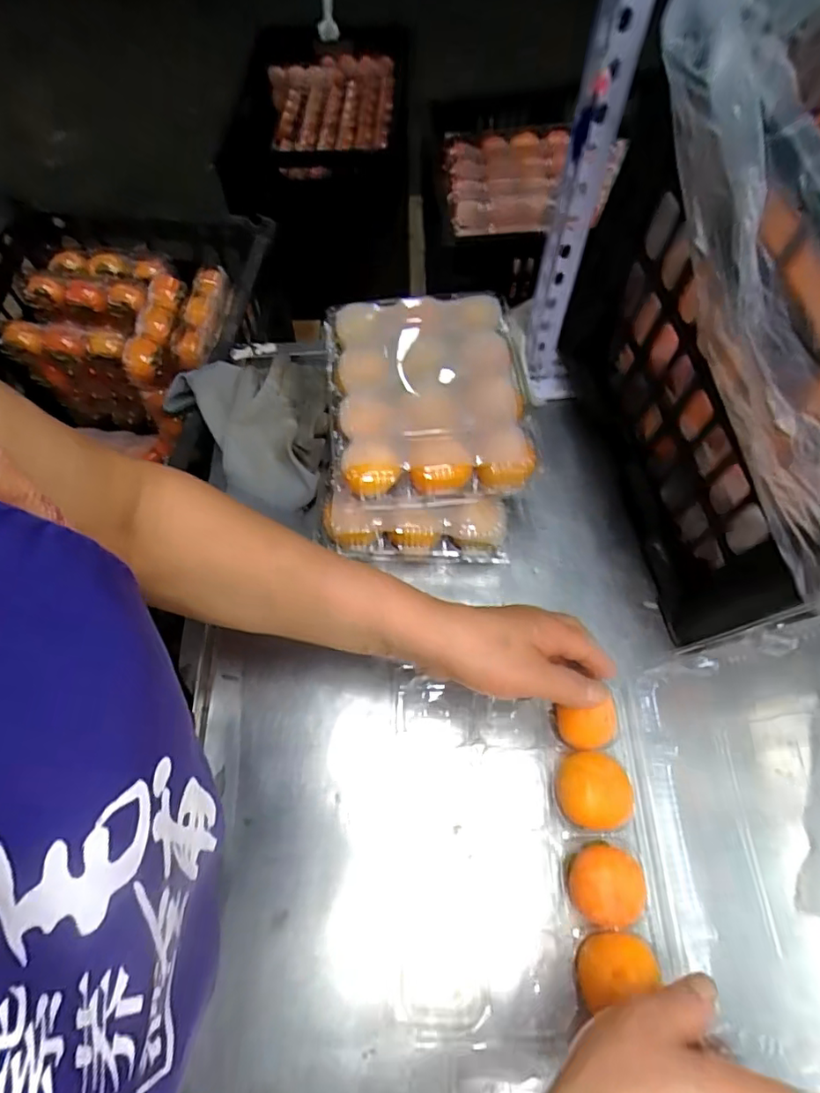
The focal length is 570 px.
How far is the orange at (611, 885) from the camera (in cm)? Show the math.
Edge pixels: (605, 842), (605, 929)
Physical size ≈ 5.7 cm
Apparent size = 929 − 842 = 87 px
Distance = focal length × physical size ÷ apparent size = 570 × 5.7 ÷ 87 = 37.3 cm
